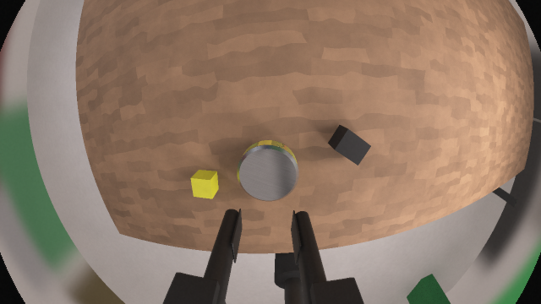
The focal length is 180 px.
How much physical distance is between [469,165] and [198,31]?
2.153 feet

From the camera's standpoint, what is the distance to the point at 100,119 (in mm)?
258

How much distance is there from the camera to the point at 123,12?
7.46 inches

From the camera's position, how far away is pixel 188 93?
0.24 m

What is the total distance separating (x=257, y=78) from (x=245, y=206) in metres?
0.20

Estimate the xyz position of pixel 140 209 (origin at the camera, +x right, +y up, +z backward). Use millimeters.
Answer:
(-293, -129, -317)

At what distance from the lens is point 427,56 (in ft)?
0.65

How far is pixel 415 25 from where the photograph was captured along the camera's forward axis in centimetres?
18.4

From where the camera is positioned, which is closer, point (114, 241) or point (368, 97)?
point (368, 97)

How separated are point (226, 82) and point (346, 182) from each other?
9.56 inches

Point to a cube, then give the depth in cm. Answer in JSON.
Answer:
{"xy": [204, 184], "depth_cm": 24.9}

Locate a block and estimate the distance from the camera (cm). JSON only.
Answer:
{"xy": [349, 144], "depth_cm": 22.0}

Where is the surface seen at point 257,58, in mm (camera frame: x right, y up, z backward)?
(-18, 129, -224)

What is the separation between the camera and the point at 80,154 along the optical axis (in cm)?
106.9

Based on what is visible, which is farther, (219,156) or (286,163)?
(219,156)

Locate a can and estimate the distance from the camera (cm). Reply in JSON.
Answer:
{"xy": [268, 171], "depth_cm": 23.5}

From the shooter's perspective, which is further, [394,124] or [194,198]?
[194,198]

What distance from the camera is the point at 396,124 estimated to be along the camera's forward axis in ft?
0.79

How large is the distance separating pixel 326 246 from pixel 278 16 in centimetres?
41.5

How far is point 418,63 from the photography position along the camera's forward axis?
206 mm
